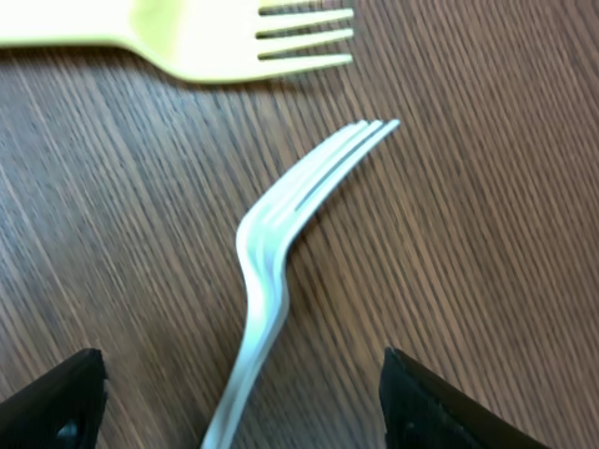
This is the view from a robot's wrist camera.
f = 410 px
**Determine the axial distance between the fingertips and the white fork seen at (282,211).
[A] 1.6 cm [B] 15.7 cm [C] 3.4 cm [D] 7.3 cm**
C

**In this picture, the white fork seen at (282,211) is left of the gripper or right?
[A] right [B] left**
A

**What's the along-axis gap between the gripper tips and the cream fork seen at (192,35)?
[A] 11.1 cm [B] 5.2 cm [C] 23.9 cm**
B

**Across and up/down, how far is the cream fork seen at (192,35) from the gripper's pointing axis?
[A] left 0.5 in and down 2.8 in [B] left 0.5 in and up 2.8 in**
B

